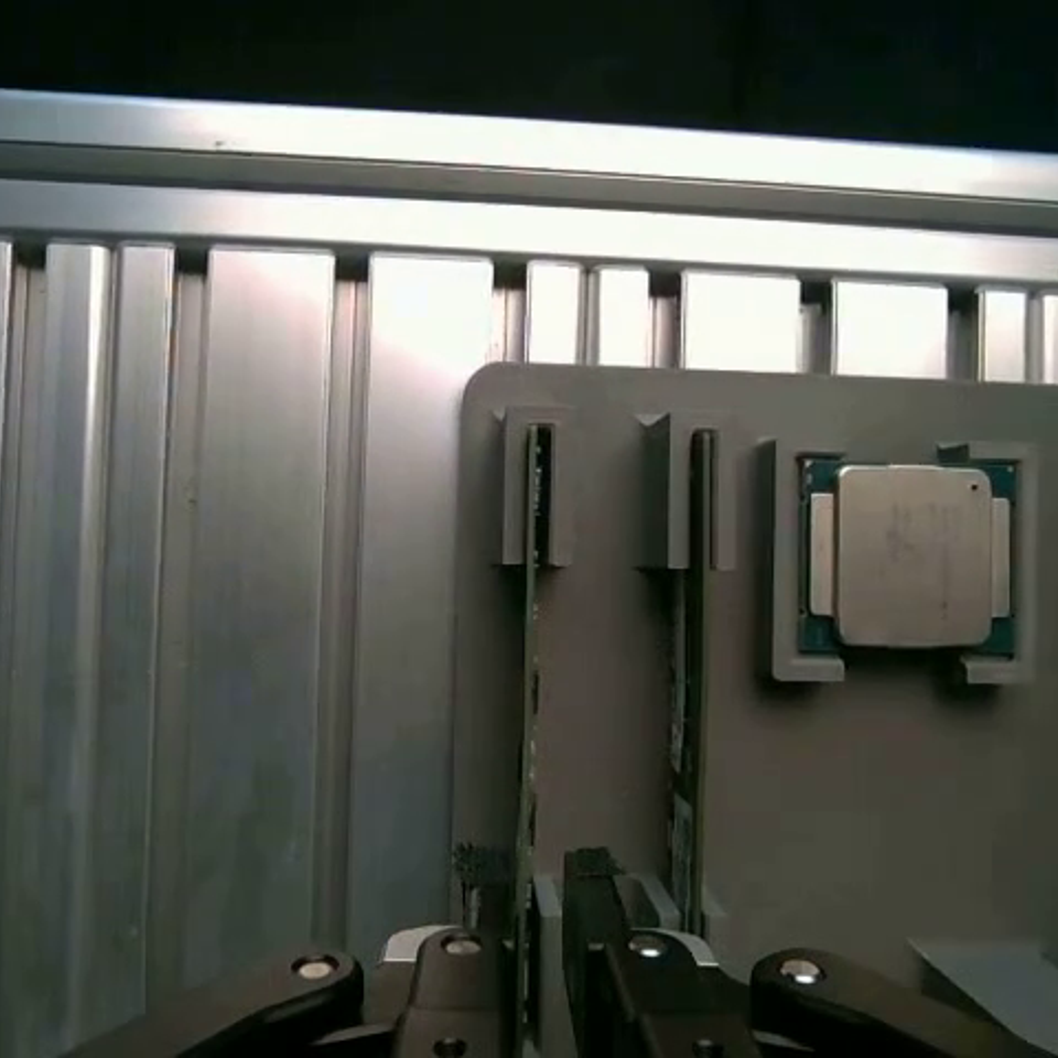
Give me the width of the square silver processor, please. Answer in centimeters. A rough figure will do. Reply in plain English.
Best guess: 4 cm.
